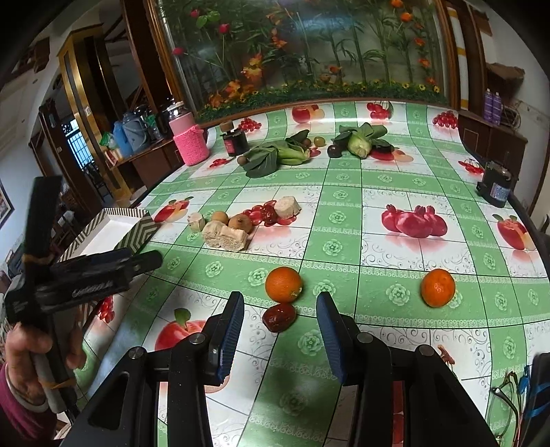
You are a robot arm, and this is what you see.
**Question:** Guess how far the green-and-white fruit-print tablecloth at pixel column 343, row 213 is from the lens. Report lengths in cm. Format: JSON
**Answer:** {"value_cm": 25.2}

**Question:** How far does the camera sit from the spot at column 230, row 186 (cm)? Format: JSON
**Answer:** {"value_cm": 37.3}

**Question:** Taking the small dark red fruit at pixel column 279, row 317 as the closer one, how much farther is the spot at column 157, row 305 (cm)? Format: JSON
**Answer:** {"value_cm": 4.9}

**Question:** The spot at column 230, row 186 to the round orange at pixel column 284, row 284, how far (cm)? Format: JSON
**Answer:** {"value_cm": 26.3}

